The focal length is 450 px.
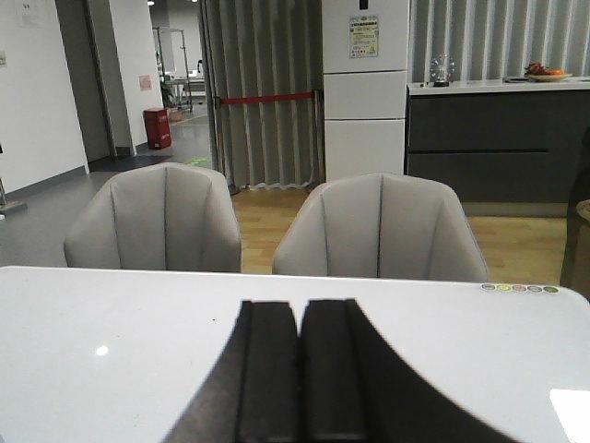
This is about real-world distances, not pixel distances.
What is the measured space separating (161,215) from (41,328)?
535mm

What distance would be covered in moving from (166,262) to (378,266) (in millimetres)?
618

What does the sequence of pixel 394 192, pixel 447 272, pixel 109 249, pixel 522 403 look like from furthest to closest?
pixel 109 249, pixel 394 192, pixel 447 272, pixel 522 403

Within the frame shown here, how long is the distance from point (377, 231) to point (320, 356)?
1030mm

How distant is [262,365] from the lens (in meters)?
0.089

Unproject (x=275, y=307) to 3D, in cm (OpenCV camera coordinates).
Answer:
(-0.4, 2.4, 11.0)

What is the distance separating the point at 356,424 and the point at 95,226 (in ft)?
4.271

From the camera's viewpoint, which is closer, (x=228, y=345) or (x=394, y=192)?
(x=228, y=345)

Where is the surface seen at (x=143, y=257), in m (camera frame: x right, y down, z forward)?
(-0.427, 0.135, 1.310)

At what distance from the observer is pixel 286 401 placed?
0.264 ft

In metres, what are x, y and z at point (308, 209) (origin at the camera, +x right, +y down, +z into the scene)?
(0.040, -0.004, 1.110)

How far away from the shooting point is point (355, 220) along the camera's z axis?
1.103 m

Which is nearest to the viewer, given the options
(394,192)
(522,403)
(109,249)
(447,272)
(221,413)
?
(221,413)

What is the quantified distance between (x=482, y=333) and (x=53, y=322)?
759 millimetres

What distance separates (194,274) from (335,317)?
92.3cm

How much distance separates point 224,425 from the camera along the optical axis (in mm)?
74

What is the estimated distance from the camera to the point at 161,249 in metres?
1.321

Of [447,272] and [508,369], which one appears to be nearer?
[508,369]

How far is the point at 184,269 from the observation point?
1.300 m

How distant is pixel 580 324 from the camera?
2.513ft

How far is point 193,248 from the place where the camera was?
1281 millimetres

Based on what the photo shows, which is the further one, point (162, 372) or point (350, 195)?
point (350, 195)

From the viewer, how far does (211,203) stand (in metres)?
1.243
